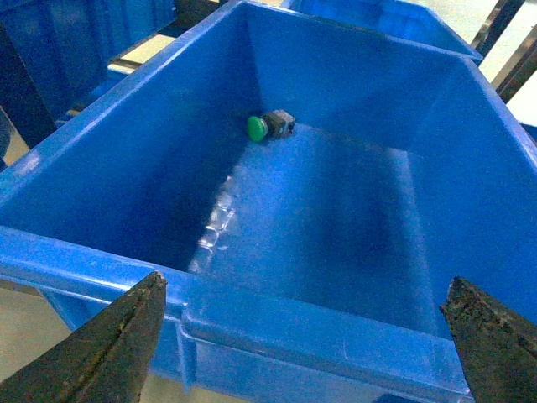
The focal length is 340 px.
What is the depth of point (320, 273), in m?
0.38
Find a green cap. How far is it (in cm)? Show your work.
Position in the image: (256, 128)
Endpoints: (257, 117), (257, 141)
Apparent span = 141 - 117 = 24 px
Actual span ~ 3.7 cm
Depth = focal length * actual span / apparent span = 340 * 3.7 / 24 = 52.4 cm
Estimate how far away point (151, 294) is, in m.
0.09
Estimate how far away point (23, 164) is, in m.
0.18
